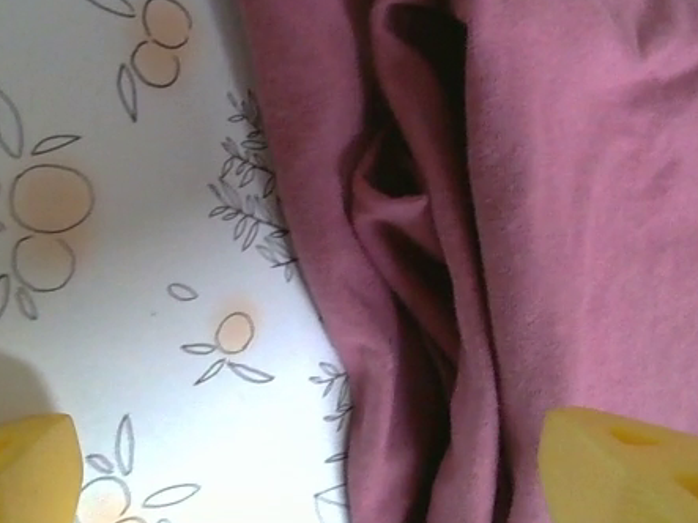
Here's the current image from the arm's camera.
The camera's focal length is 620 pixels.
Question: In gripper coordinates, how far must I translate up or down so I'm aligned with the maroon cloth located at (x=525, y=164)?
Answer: Shift 32 mm up.

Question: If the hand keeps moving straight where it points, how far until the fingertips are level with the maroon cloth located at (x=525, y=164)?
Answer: It's 33 mm.

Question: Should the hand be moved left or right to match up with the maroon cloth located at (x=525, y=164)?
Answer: Hmm, right.

